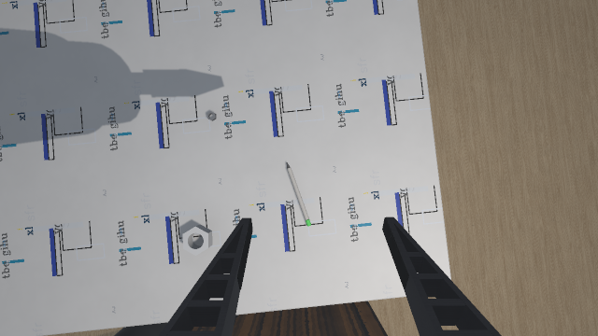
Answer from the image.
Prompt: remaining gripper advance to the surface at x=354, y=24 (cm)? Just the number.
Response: 39.2

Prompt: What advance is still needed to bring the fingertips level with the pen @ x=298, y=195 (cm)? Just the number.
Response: 23.2

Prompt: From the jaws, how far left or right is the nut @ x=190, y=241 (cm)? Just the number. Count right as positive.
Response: -18.0

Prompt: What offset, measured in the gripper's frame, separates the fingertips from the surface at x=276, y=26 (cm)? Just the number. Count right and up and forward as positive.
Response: (-4.8, 7.2, 38.9)

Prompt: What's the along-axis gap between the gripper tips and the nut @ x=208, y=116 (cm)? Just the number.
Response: 30.2

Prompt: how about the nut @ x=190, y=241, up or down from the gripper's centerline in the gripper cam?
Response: down

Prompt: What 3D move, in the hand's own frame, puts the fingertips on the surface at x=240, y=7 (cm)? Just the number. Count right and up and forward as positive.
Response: (-10.7, 9.8, 40.6)

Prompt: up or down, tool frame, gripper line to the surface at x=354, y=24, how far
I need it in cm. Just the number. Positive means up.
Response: 7.4

